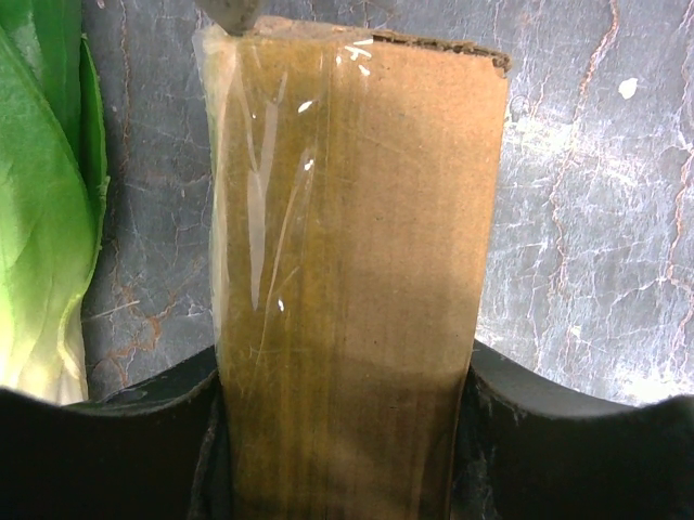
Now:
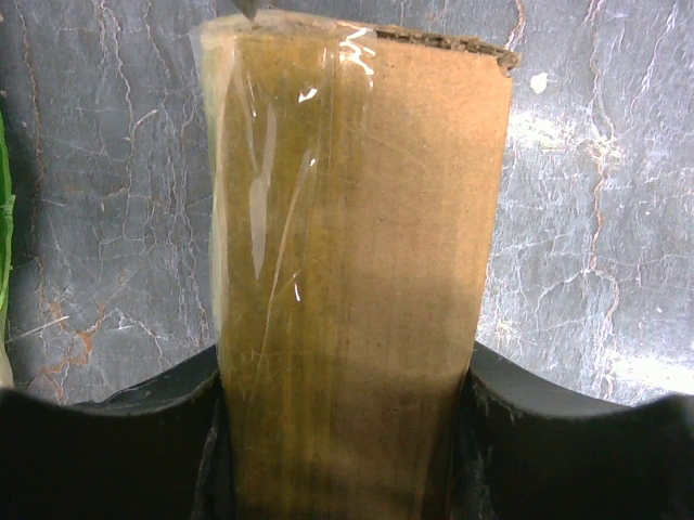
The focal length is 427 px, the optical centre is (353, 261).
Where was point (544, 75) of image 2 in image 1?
[634, 80]
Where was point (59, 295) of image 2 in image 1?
[132, 279]
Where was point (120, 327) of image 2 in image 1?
[190, 314]
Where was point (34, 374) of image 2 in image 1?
[100, 357]
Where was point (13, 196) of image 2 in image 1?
[108, 177]
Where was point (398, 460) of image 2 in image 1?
moved
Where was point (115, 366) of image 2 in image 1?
[181, 353]
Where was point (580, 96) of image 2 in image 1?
[669, 103]
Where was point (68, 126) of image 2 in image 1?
[157, 112]
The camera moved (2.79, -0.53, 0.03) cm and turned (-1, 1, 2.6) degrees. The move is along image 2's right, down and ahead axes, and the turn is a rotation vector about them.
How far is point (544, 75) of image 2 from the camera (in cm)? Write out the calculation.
Same point in image 1: (634, 80)
Lens distortion: small
Without the rotation = (634, 80) rotated by (1, -1, -2.6) degrees = (617, 61)
Parallax in x = 617 - 544 = 73 px
Pixels from centre = 617 - 353 = 264 px
Depth = (focal length × move right - pixels from centre × move ahead) / parallax = (427 × 2.79 - 264 × 0.03) / 73 = (1191.33 - 7.92) / 73 = 1183.41 / 73 = 16.2 cm
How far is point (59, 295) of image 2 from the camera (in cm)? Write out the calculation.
Same point in image 1: (132, 279)
Lens distortion: small
Without the rotation = (132, 279) rotated by (1, -1, -2.6) degrees = (124, 282)
Parallax in x = 124 - 59 = 65 px
Pixels from centre = 124 - 353 = -229 px
Depth = (focal length × move right - pixels from centre × move ahead) / parallax = (427 × 2.79 - (-229) × 0.03) / 65 = (1191.33 - (-6.87)) / 65 = 1198.2 / 65 = 18.4 cm
